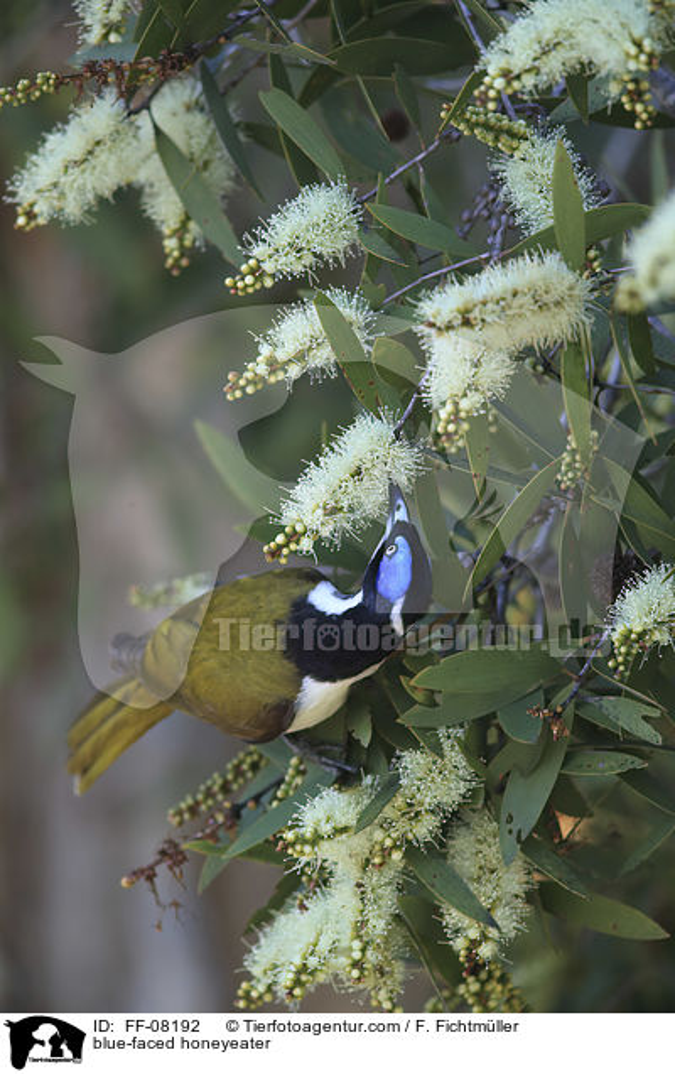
Jaw opening for the cream bottlebrush flower at <196, 149>? Measure in inches.
2.4 inches

Check whether the width of the bird is under 6.1 inches. Reply YES or NO.
YES

In the real world, how wide is the green leaf at <530, 794>? Measure in inches.
1.0 inches

